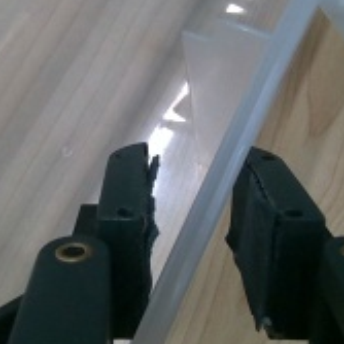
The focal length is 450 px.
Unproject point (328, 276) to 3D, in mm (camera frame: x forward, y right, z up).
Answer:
(70, 24, -16)

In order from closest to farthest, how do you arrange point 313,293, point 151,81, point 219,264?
point 313,293
point 219,264
point 151,81

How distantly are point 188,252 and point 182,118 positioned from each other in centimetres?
11.4

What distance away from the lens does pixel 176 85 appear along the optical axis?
0.194 metres

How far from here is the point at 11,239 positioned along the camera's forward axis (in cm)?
18.0

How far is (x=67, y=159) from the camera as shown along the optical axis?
0.188m

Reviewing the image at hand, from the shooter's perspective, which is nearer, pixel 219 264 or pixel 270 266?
pixel 270 266

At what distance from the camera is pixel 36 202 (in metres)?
0.184

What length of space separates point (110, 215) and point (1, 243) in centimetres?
12.0

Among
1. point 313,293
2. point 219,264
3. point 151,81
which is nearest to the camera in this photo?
point 313,293

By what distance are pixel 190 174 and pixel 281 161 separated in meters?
0.088

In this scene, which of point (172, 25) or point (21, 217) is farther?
point (172, 25)

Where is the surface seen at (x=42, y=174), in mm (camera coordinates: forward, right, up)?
(187, -55, -1)

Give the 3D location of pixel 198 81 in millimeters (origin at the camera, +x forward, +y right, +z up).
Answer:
(194, 11, 39)

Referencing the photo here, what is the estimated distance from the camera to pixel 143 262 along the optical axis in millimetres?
79

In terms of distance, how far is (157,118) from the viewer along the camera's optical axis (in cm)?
19.1

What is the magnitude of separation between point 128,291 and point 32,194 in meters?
0.118

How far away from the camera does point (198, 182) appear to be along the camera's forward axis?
182 millimetres

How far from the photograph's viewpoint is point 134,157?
0.100m

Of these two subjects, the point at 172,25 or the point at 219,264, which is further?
the point at 172,25

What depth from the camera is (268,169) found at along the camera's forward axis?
0.093 meters

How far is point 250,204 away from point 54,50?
147mm
